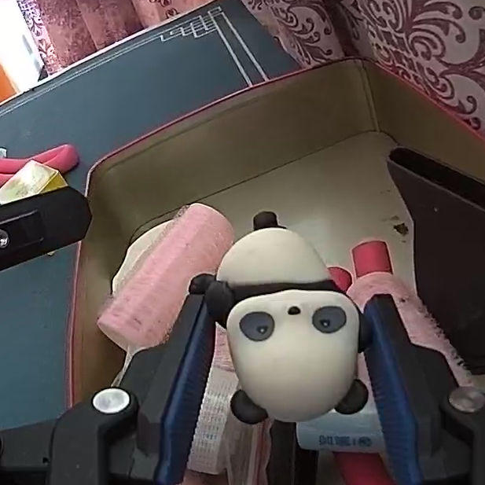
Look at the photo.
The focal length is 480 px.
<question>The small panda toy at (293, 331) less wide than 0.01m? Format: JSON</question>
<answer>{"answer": false}</answer>
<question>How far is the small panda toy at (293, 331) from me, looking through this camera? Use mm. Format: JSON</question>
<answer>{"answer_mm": 102}</answer>
